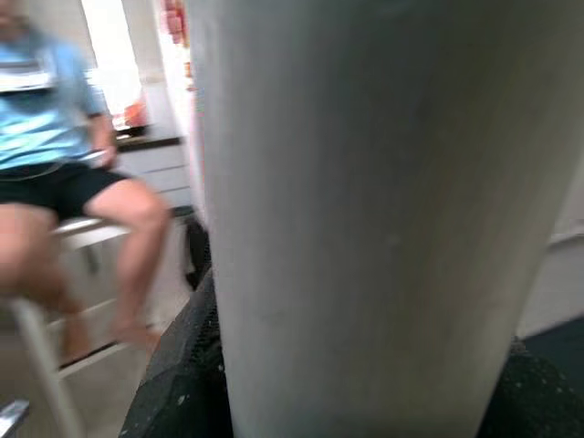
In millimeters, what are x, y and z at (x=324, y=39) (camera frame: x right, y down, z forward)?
(4, -19, 41)

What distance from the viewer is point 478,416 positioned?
6.2cm

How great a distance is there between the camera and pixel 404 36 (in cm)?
3.9

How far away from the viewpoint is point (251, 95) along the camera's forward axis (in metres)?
0.046

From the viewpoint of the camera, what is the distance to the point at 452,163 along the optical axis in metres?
0.044

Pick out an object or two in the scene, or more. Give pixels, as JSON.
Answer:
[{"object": "seated person", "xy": [64, 164]}]

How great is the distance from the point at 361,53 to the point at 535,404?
0.061 m

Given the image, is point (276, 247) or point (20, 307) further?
point (20, 307)

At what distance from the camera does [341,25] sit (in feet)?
0.131

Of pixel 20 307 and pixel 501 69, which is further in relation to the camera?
pixel 20 307

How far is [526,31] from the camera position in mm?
39

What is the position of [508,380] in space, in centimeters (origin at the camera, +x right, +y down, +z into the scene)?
(3.7, 2.8, 6.3)

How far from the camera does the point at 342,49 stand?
4.1 cm

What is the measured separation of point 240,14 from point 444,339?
5.2 centimetres

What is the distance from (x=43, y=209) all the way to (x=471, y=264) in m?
1.086

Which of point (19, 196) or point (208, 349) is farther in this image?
point (19, 196)

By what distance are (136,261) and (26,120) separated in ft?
1.567

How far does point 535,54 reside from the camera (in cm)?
4.0
